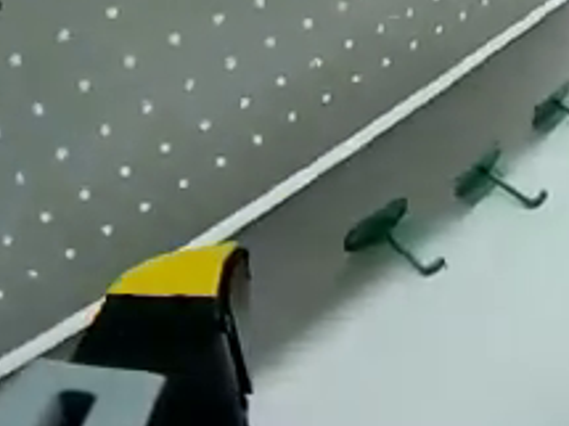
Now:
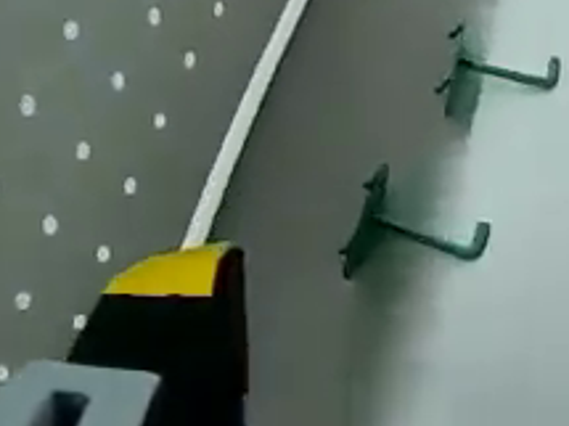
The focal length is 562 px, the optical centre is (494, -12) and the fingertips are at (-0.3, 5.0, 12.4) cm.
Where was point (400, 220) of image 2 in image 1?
[397, 237]
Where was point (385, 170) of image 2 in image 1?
[403, 202]
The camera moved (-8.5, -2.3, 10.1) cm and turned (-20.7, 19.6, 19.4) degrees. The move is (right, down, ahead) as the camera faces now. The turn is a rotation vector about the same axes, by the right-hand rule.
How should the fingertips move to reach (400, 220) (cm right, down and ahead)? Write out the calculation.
Same point in image 1: (397, 237)
Lens distortion: too large to triangulate
Depth ~ 18.9 cm
Right of the camera ~ -3.4 cm
Down from the camera ~ 8.4 cm
Offset = (right, down, depth) - fingertips = (-3.4, 8.4, 18.9) - (-0.3, 5.0, 12.4) = (-3.1, 3.4, 6.5) cm
Between the fingers? no
